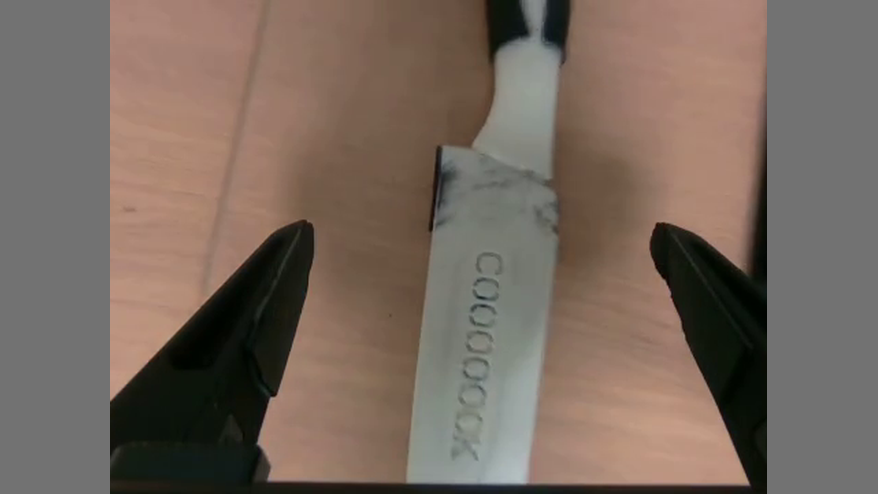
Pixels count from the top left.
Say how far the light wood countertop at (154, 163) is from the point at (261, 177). approx 4.2 centimetres
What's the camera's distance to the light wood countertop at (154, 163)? The depth is 17.8 centimetres.
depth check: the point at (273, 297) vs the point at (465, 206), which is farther The point at (465, 206) lies farther out.
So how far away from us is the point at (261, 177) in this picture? About 17.9 centimetres.
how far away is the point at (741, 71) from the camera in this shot It's roughly 18.5 centimetres from the lens.
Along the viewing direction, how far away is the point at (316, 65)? Looks like 18.5 centimetres.
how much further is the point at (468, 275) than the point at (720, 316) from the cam 6.7 centimetres, approximately.
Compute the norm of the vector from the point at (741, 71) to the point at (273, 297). About 20.7 centimetres apart.
